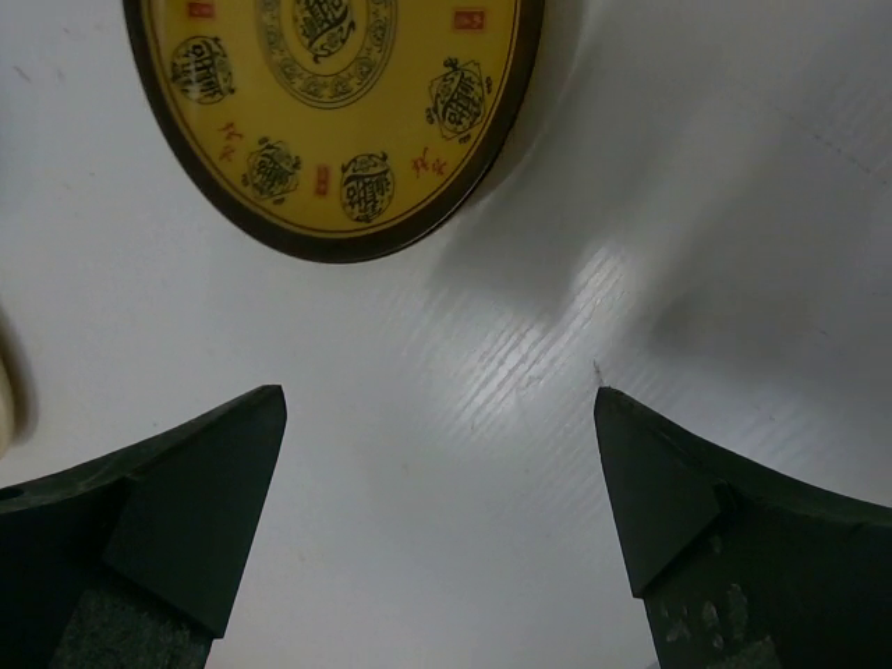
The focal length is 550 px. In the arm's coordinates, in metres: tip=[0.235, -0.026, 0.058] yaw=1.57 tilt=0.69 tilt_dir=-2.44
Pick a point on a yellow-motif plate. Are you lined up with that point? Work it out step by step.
Yellow-motif plate: pixel (336, 124)
Where the gripper would land if lowered vertically: (502, 348)
Gap right in the image ~ -0.059 m
Gap up in the image ~ 0.071 m
Image right, in the arm's axes = (cos(yaw), sin(yaw)) = (cos(1.57), sin(1.57)) = (0.001, 1.000)
Image up, in the arm's axes = (-sin(yaw), cos(yaw)) = (-1.000, 0.001)
Move = gap right * image right + gap up * image up = -0.059 * (0.001, 1.000) + 0.071 * (-1.000, 0.001) = (-0.071, -0.059) m
Goal = tip + move = (0.235, -0.026) + (-0.071, -0.059) = (0.164, -0.085) m
Distance to move = sqrt((-0.071)**2 + (-0.059)**2) = 0.092 m
Lined up (within 0.02 m)? 0.092 >= 0.02, so no
